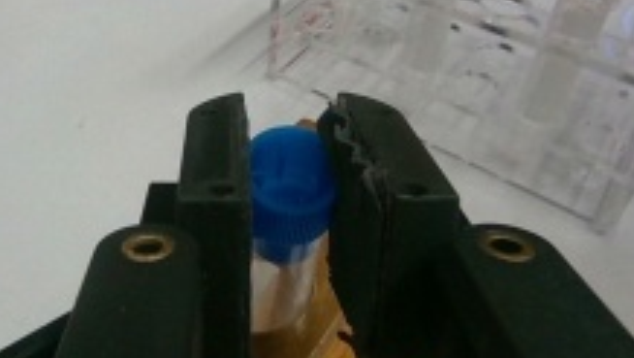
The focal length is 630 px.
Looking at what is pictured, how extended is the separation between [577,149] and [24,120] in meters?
0.222

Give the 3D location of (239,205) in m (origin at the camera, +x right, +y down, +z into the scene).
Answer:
(-0.009, 0.003, 0.069)

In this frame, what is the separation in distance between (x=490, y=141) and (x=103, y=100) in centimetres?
16.6

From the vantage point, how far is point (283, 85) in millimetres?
295

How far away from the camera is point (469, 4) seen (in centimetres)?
23.1

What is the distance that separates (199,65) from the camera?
0.980ft

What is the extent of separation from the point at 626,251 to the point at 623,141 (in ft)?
0.161

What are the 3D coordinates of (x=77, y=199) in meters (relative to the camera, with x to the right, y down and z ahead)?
(-0.094, 0.008, 0.239)

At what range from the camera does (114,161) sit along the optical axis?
0.254 metres

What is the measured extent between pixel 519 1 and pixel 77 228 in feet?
0.596

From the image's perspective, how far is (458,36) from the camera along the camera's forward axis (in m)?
0.236

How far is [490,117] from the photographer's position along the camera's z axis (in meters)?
0.253

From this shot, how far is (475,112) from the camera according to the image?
25.5 centimetres

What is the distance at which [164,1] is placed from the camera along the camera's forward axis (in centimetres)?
33.1

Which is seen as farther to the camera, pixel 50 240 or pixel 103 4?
pixel 103 4

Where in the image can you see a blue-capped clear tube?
(289, 202)

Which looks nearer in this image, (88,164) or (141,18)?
(88,164)

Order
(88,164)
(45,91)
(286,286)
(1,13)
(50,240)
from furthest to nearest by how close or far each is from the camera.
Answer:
1. (1,13)
2. (45,91)
3. (88,164)
4. (50,240)
5. (286,286)
